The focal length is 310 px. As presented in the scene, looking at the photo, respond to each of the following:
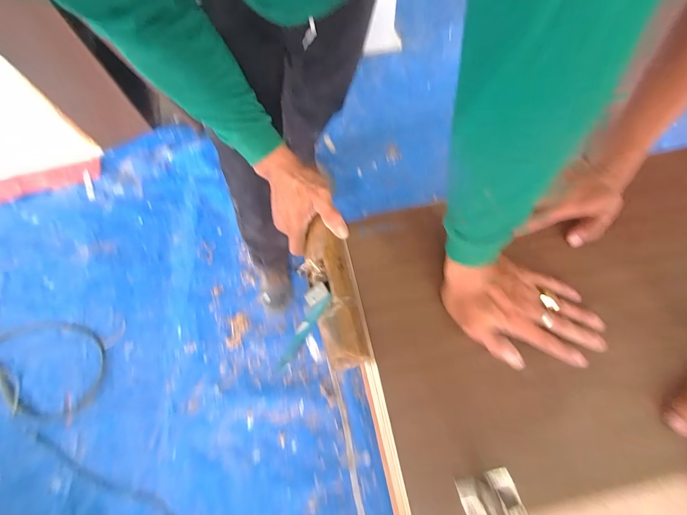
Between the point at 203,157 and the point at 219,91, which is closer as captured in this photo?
the point at 219,91

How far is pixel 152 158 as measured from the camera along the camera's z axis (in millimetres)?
1346

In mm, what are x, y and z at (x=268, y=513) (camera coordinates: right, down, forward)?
(-207, 710, 853)

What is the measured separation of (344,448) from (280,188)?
2.694 ft

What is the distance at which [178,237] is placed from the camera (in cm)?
121.1

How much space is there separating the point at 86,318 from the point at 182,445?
58.1 cm

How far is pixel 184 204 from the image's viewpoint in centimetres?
125.8

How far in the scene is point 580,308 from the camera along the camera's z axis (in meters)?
0.39

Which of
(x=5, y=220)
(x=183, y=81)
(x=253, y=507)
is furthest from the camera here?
(x=5, y=220)

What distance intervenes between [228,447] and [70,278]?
894 millimetres

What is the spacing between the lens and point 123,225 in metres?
1.25

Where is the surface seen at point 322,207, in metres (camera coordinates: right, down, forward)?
(-0.030, -0.069, 0.424)

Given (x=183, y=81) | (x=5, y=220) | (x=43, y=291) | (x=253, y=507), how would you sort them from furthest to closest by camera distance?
(x=5, y=220)
(x=43, y=291)
(x=253, y=507)
(x=183, y=81)

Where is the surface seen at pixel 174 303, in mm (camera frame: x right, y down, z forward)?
(-605, 164, 1099)

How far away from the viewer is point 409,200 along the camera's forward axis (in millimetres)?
1228

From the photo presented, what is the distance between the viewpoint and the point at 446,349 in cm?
39.5

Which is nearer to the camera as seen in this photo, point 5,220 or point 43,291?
point 43,291

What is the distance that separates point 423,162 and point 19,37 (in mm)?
1495

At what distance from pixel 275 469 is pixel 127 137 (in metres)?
1.50

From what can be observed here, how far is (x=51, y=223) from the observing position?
1.27 metres

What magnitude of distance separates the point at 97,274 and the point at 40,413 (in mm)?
471

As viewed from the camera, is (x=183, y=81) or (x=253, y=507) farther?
(x=253, y=507)

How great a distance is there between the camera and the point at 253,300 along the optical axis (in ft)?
3.61
